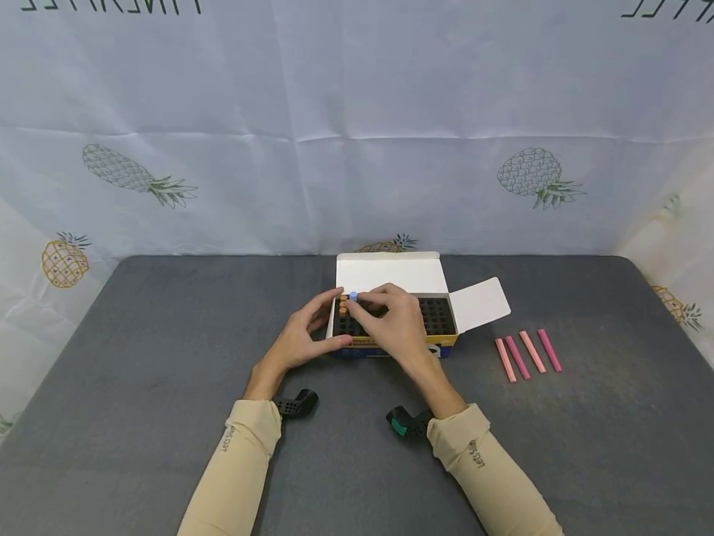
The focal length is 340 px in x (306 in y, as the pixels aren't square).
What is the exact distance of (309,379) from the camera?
0.504 metres

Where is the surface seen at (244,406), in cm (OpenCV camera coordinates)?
(-14.1, 19.3, 42.8)

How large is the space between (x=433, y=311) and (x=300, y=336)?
20.2 centimetres

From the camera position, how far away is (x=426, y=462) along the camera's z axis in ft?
1.421

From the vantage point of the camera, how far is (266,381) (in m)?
0.450

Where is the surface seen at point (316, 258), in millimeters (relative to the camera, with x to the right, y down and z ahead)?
(-79, -21, 677)

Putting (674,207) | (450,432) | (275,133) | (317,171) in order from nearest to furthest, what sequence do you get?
(450,432) → (275,133) → (317,171) → (674,207)

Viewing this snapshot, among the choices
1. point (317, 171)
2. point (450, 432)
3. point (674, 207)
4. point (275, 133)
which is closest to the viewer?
point (450, 432)

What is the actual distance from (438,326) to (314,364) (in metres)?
0.196

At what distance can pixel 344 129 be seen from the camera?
1.480 feet

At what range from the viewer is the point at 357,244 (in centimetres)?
64.8

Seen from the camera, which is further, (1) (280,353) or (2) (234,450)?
(1) (280,353)

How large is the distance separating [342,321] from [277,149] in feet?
0.945

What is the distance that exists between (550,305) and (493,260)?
139 mm

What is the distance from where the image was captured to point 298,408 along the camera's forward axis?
1.477 ft

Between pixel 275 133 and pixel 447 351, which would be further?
pixel 447 351

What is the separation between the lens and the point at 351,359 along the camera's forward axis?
52.5 cm

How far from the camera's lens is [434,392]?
15.56 inches

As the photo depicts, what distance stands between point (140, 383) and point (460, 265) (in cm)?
59.6

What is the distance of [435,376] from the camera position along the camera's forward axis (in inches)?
15.91

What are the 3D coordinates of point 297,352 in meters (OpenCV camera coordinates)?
(-0.082, 0.130, 0.471)

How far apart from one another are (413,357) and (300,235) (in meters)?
0.333

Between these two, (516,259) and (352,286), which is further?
(516,259)
